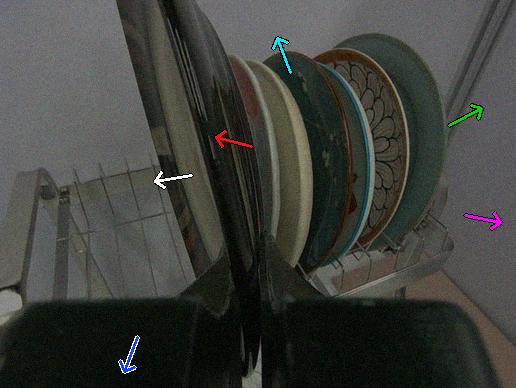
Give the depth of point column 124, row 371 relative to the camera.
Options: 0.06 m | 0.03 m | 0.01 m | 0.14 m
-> 0.03 m
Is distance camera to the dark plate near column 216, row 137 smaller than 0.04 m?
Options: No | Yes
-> No
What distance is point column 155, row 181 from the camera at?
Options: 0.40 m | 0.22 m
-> 0.40 m
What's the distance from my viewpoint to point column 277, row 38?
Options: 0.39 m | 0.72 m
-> 0.39 m
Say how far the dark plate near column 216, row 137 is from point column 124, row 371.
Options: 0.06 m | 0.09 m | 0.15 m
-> 0.06 m
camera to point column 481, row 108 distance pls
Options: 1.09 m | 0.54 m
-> 0.54 m
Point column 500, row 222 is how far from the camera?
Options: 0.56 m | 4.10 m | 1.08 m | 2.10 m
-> 0.56 m
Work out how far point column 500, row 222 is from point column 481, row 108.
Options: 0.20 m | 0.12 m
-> 0.20 m
